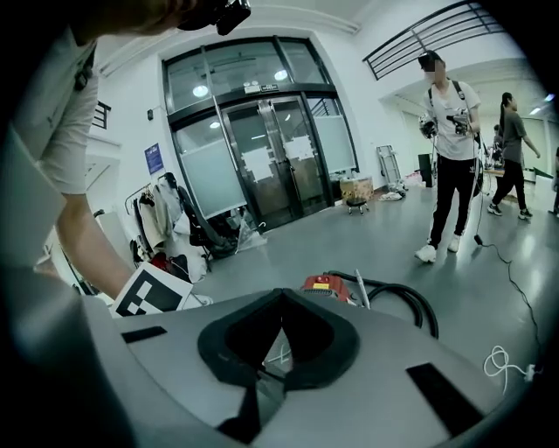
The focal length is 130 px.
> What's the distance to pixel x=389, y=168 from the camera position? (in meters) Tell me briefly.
Roughly 2.54 metres.
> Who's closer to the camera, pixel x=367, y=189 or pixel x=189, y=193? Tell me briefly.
Pixel x=189, y=193, I think.
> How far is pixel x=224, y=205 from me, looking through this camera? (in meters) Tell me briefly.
About 2.30 metres.
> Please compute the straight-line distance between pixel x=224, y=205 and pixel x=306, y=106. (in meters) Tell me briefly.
2.55 metres
